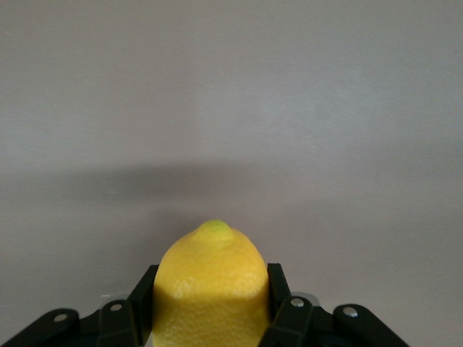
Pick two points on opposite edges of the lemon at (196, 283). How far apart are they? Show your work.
True size ≈ 5.5 cm
Endpoints: (154, 283), (268, 283)
Size in the image = 268 − 154 = 114 px
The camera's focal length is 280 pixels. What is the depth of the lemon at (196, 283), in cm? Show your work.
Depth = focal length × true size ÷ size in the image = 280 × 5.5 ÷ 114 = 13.5 cm
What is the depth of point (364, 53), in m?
0.226
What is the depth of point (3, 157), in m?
0.239
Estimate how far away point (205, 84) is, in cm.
23.1
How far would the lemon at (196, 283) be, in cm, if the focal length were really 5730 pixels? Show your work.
Depth = focal length × true size ÷ size in the image = 5730 × 5.5 ÷ 114 = 276.4 cm
